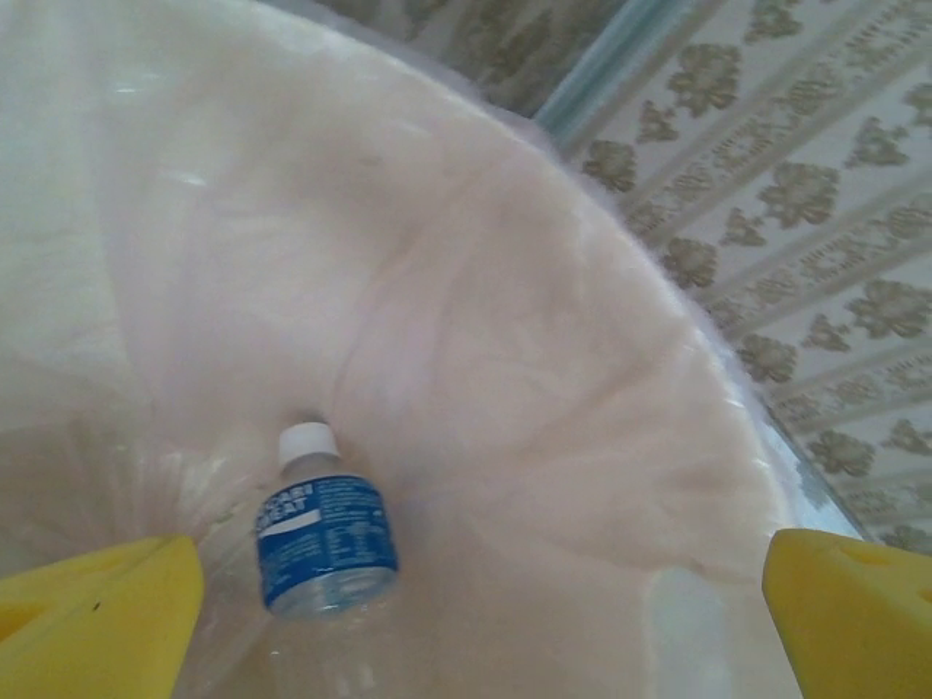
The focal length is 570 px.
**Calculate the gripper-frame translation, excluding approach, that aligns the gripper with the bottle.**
Left: 6.3 cm, down: 11.3 cm.

